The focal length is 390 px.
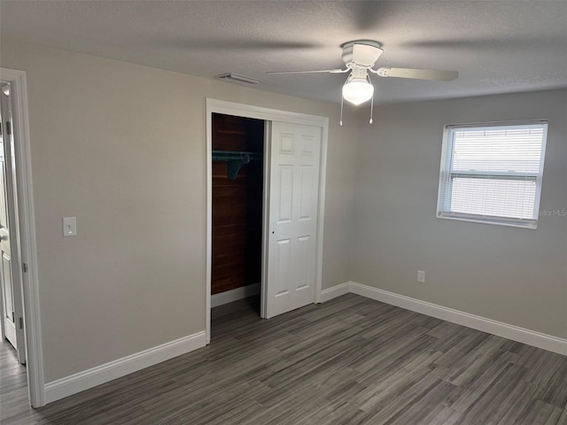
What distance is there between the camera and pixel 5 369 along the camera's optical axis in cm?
295

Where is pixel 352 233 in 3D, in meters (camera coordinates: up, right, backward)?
(-0.27, 0.87, -4.92)

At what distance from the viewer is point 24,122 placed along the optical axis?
7.65 ft

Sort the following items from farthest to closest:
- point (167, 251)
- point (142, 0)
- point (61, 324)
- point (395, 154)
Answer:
point (395, 154) → point (167, 251) → point (61, 324) → point (142, 0)

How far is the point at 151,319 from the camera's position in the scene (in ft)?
10.1

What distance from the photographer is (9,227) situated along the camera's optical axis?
107 inches

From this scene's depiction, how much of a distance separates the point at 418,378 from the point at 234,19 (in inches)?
112

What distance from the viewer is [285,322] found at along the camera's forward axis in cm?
400

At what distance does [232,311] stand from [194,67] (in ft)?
8.54

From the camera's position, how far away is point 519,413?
2652 millimetres

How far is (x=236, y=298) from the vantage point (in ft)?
15.3

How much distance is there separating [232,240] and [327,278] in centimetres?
123

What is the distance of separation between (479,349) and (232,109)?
313cm

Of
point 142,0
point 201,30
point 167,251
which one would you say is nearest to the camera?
point 142,0

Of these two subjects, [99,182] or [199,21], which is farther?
[99,182]

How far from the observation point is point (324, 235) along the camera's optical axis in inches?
179

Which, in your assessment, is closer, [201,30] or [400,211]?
[201,30]

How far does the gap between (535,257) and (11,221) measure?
432cm

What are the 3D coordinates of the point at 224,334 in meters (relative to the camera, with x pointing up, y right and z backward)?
(-1.16, -0.56, -3.69)

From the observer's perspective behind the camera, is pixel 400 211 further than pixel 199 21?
Yes

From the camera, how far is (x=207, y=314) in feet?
11.4

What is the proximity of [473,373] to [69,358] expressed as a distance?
10.1ft

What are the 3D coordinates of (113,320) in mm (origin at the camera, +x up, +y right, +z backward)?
(-797, -1256, -2859)
